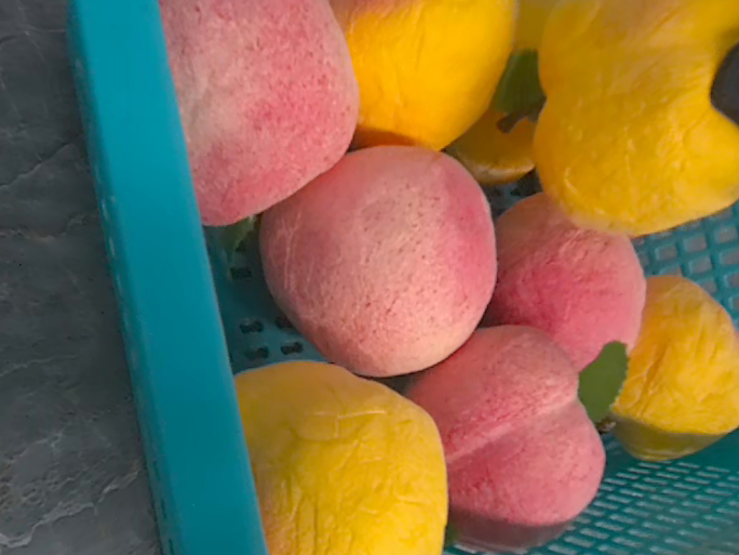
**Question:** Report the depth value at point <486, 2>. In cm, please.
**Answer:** The depth is 24.6cm.

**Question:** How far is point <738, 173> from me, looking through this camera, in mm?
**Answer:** Around 225mm.

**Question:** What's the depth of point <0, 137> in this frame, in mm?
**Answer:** 215mm or so.

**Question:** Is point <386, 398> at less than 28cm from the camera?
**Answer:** Yes.

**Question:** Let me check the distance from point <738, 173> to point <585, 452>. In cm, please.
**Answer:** Around 9.1cm, point to point.

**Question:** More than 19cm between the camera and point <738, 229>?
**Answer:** Yes.

